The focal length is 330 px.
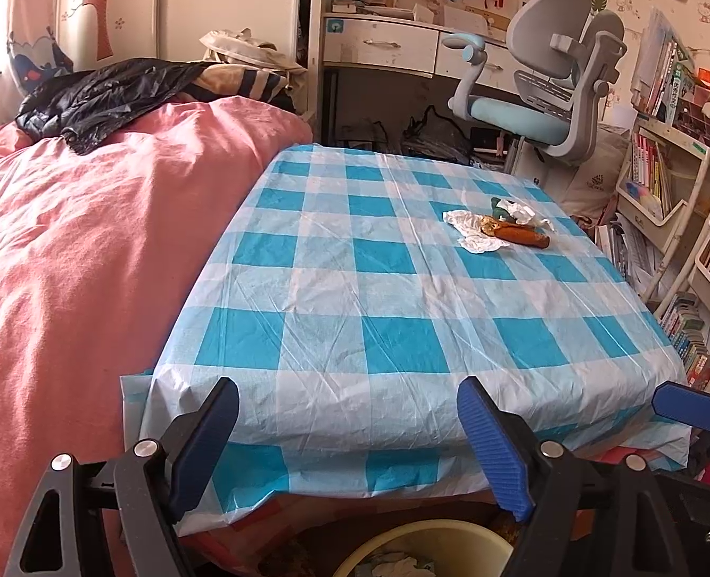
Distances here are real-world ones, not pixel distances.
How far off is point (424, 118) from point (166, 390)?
5.391 feet

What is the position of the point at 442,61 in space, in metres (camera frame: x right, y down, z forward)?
(0.328, -0.838, 0.969)

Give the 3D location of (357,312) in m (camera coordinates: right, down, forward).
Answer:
(0.002, 0.018, 0.245)

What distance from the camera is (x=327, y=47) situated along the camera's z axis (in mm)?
953

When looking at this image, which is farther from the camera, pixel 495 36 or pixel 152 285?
pixel 495 36

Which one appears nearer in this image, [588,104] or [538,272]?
[538,272]

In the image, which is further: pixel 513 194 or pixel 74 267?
pixel 513 194

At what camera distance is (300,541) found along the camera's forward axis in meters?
0.383

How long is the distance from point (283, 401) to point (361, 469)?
0.268 ft

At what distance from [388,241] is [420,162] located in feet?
0.960

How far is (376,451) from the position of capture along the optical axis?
192mm

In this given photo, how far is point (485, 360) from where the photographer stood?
8.48 inches

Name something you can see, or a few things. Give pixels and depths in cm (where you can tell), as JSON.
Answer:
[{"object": "bin", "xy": [455, 540], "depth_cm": 29.0}, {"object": "tabletop", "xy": [402, 295], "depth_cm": 26.6}, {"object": "black bag", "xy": [104, 93], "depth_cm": 51.3}, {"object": "crumpled white tissue", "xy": [471, 229], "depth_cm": 35.9}, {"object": "orange-brown wrapper", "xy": [524, 237], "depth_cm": 35.6}, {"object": "bed", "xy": [56, 247]}]

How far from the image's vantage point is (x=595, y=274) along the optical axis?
32.8 centimetres

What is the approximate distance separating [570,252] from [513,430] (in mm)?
388

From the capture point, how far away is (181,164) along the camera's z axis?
1.145 ft

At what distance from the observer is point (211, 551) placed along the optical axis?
185mm

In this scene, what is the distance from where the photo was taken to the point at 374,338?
0.739ft
